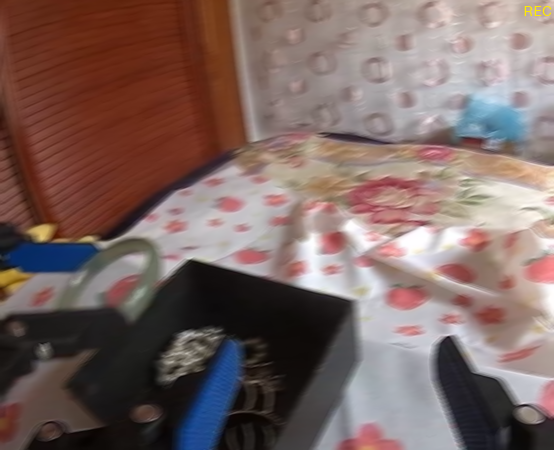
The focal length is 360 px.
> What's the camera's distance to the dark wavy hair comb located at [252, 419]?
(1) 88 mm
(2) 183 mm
2
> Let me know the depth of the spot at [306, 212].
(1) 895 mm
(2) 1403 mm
1
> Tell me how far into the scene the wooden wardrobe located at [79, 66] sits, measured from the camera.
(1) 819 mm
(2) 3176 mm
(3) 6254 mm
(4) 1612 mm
1
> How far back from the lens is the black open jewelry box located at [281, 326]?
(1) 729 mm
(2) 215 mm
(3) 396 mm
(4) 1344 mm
2
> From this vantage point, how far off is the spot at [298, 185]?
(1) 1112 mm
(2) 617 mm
1
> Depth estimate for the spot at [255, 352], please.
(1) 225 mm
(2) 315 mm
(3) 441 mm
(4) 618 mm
1
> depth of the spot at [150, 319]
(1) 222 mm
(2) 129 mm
1
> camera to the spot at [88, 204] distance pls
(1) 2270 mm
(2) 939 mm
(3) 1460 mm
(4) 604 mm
2
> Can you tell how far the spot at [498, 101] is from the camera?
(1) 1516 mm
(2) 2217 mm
1
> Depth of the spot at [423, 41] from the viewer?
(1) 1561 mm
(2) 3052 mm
1
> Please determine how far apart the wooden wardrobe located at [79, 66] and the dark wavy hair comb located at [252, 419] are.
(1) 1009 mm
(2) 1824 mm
1
